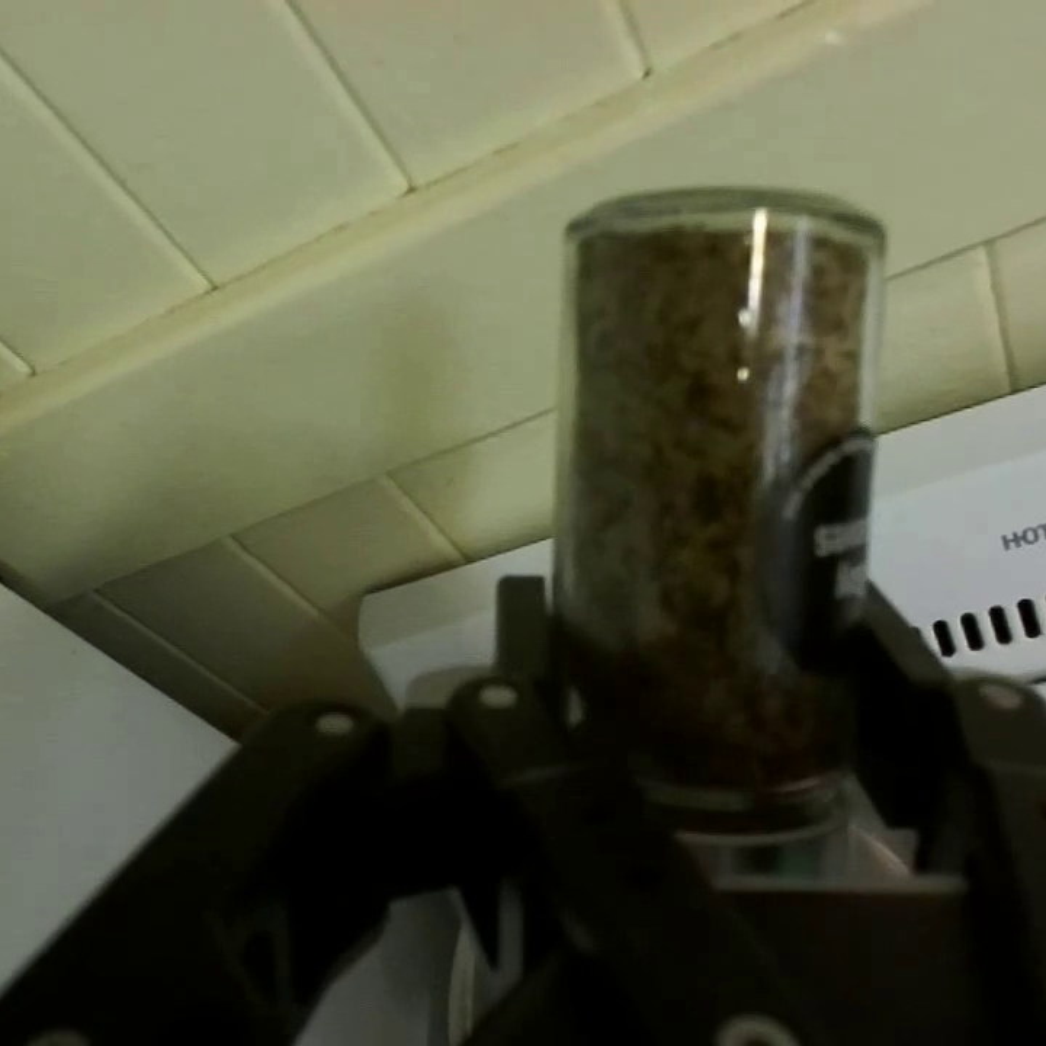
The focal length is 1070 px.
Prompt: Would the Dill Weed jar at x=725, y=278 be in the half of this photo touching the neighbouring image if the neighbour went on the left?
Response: No.

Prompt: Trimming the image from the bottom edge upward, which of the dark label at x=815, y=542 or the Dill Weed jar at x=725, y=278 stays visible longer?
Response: The Dill Weed jar.

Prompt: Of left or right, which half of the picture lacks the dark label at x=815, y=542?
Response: Left.

